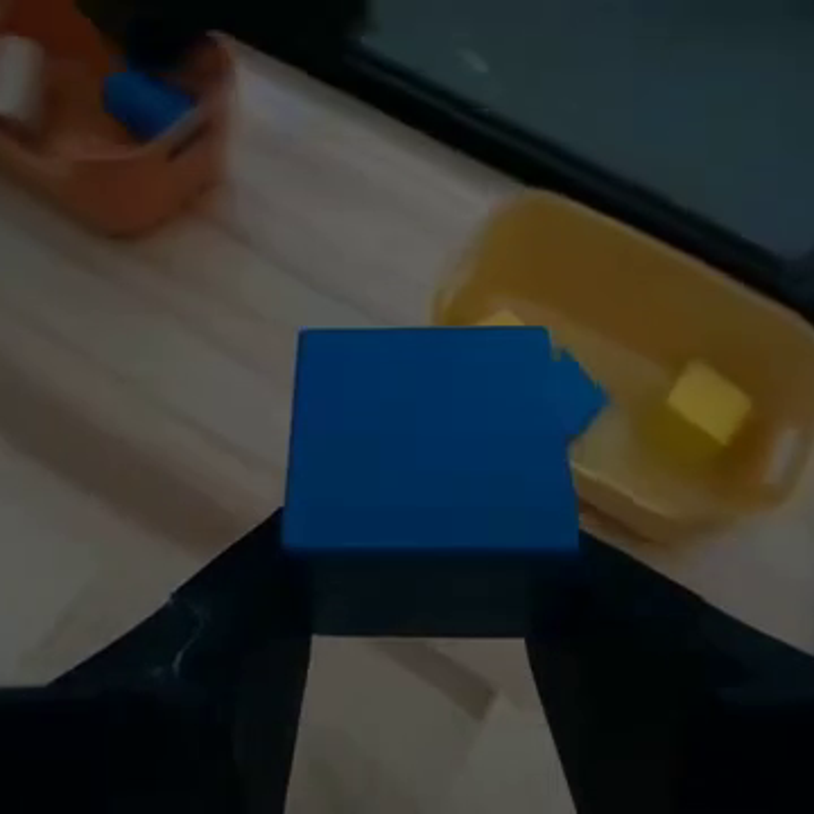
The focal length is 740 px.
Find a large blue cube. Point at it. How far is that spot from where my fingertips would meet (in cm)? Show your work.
Where the fingertips would meet: at (421, 536), depth: about 10.9 cm
Large blue cube: at (442, 410), depth: about 9.1 cm
Forward = object depth - fingertip depth = 9.1 - 10.9 = -1.8 cm
Right of the fingertips: about 0.1 cm
Down from the fingertips: about -1.9 cm
Distance = sqrt(forward^2 + right^2 + down^2) = sqrt((-1.8)^2 + 0.1^2 + (-1.9)^2) = 2.6 cm
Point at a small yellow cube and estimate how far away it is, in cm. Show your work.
Position in the image: (702, 414)
Edges: (673, 457), (724, 380)
Size in the image = sqrt((724 - 673)^2 + (457 - 380)^2) = 92 px
True size: about 4.0 cm
Distance from the camera = focal length * true size / size in the image = 740 * 4.0 / 92 = 32.2 cm
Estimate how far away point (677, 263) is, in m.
0.314
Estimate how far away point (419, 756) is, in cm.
26.3
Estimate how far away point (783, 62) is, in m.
1.896
